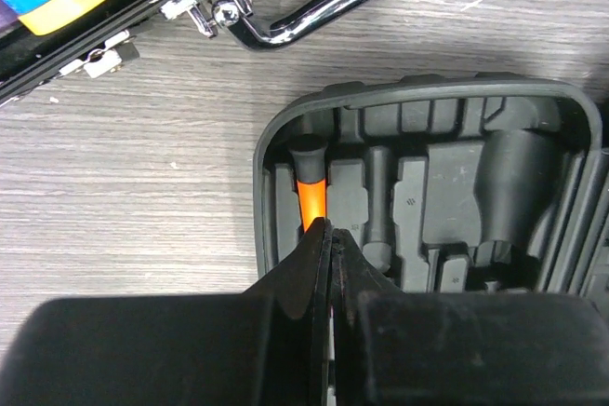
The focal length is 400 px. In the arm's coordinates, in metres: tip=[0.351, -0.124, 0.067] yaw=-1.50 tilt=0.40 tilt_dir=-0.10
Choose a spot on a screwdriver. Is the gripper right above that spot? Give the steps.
Screwdriver: pixel (308, 145)
Going straight down, the gripper lands at: (327, 201)
Error right in the image ≈ -0.008 m
Error up in the image ≈ 0.025 m
Image right, in the arm's axes = (cos(yaw), sin(yaw)) = (cos(-1.50), sin(-1.50)) = (0.071, -0.997)
Image up, in the arm's axes = (-sin(yaw), cos(yaw)) = (0.997, 0.071)
Move = error right × image right + error up × image up = -0.008 × (0.071, -0.997) + 0.025 × (0.997, 0.071) = (0.024, 0.010) m
Target = tip + move = (0.351, -0.124) + (0.024, 0.010) = (0.375, -0.114) m
Distance to move = √(0.024² + 0.010²) = 0.026 m
Lined up (within 0.02 m)? 0.026 ≥ 0.02, so no
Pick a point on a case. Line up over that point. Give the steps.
Case: pixel (512, 189)
Going straight down, the gripper lands at: (327, 201)
Error right in the image ≈ 0.091 m
Error up in the image ≈ -0.006 m, after correcting for the viewing angle (in raw pixels, the point is above the landing spot)
Image right, in the arm's axes = (cos(yaw), sin(yaw)) = (cos(-1.50), sin(-1.50)) = (0.071, -0.997)
Image up, in the arm's axes = (-sin(yaw), cos(yaw)) = (0.997, 0.071)
Move = error right × image right + error up × image up = 0.091 × (0.071, -0.997) + (-0.006) × (0.997, 0.071) = (0.000, -0.091) m
Target = tip + move = (0.351, -0.124) + (0.000, -0.091) = (0.351, -0.215) m
Distance to move = √(0.000² + (-0.091)²) = 0.091 m
Lined up before moving (within 0.02 m)? 0.091 ≥ 0.02, so no
